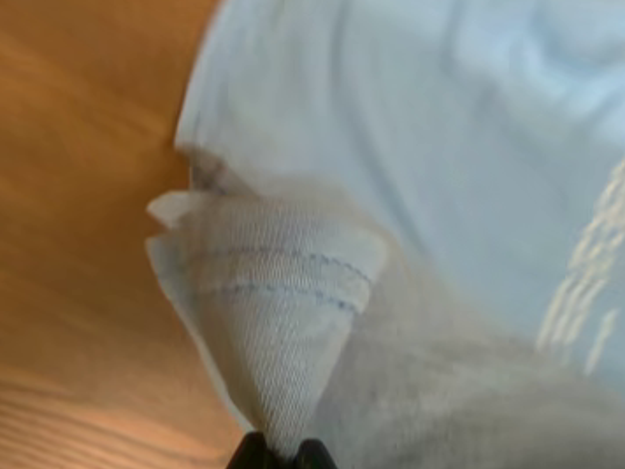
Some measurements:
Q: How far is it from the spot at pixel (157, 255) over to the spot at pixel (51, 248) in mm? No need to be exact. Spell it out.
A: Fifty-eight millimetres
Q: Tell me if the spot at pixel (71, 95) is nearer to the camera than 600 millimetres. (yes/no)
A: Yes
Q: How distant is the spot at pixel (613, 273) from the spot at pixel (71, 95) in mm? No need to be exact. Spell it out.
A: Three hundred twenty-eight millimetres
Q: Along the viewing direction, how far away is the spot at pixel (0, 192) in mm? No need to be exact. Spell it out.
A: Three hundred four millimetres
